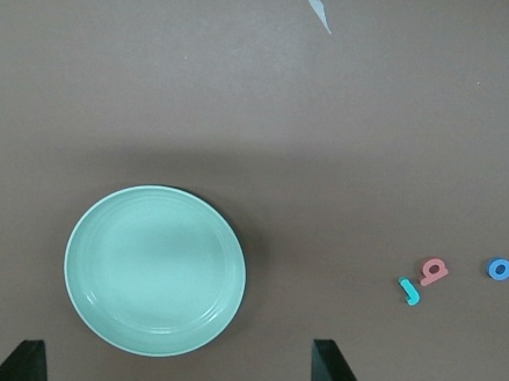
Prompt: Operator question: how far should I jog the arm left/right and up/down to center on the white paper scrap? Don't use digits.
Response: right by twelve centimetres, up by twenty-two centimetres

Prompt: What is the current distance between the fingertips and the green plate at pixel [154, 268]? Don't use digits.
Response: thirty-five centimetres

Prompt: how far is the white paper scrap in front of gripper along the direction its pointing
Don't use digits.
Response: thirty-one centimetres

